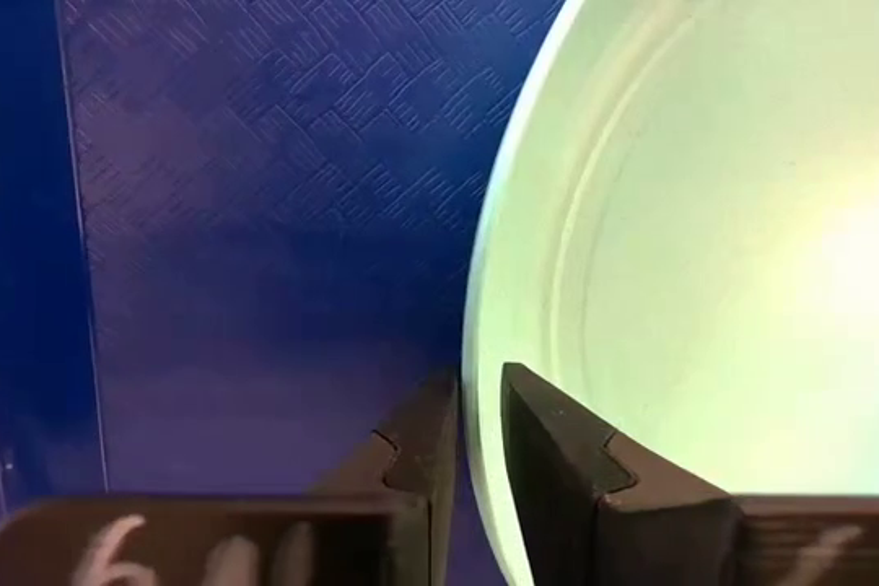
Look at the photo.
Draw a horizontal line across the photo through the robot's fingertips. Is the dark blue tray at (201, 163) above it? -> yes
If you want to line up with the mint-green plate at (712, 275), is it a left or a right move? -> right
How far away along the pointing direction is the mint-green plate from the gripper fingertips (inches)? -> 1.1
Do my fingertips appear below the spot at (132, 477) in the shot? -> no
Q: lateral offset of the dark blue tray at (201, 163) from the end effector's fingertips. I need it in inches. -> left: 2.4
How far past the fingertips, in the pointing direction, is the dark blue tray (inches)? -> 0.7
